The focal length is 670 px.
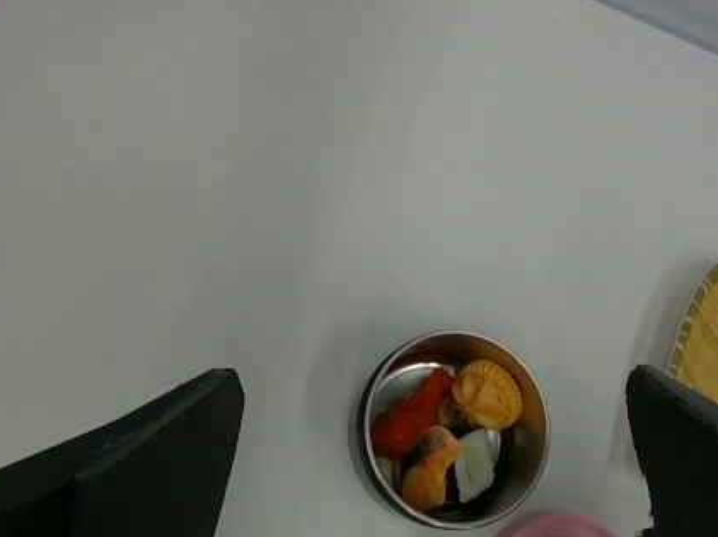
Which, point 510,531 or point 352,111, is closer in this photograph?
point 510,531

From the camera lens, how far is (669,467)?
0.379 ft

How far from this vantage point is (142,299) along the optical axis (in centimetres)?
44.4

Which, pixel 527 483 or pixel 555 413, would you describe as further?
pixel 555 413

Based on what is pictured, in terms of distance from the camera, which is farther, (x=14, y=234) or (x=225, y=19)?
(x=225, y=19)

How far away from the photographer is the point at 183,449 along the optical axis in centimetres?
11.9

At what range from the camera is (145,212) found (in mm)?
463

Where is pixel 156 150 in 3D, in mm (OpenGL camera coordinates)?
(-139, 81, -478)

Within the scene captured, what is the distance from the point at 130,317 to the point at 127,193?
86mm

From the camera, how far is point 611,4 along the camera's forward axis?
61.2 cm

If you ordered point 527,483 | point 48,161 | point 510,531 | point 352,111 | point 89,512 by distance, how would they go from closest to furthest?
point 89,512, point 527,483, point 510,531, point 48,161, point 352,111

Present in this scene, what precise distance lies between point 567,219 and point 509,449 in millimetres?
197

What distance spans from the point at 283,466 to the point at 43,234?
0.700 ft

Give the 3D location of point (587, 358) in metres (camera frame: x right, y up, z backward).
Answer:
(0.174, -0.069, -0.490)

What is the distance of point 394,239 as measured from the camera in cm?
49.1

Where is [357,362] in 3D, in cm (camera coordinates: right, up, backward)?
(-0.1, -6.4, -45.6)

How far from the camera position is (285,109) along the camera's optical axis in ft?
1.666

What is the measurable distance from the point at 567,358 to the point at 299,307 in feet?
0.664

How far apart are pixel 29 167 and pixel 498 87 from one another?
13.95 inches

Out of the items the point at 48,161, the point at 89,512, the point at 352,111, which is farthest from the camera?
the point at 352,111

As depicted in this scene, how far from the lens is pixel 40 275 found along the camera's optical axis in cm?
43.7

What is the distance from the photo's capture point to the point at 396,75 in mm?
537

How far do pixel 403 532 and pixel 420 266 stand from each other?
0.185m
